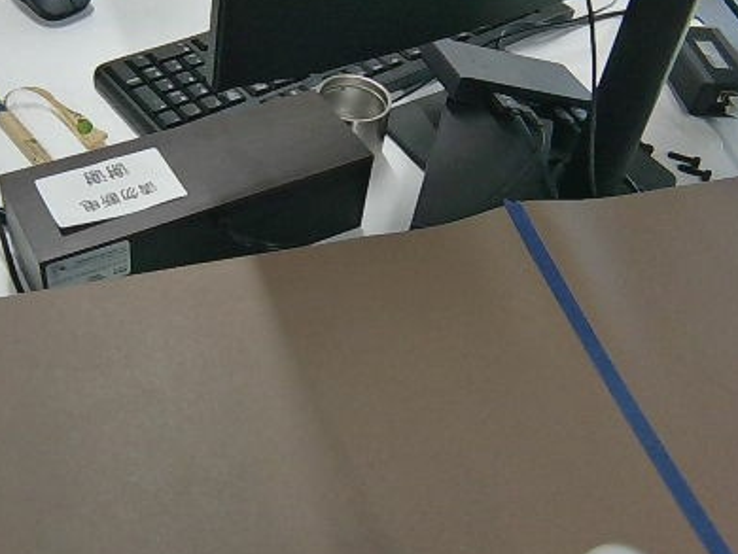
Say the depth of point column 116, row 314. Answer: approximately 41.8 centimetres
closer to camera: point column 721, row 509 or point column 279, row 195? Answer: point column 721, row 509
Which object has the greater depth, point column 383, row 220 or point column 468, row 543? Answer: point column 383, row 220
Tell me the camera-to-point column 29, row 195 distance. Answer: approximately 50.9 centimetres
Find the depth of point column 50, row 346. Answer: approximately 40.1 centimetres
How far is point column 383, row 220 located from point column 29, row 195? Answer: approximately 24.8 centimetres
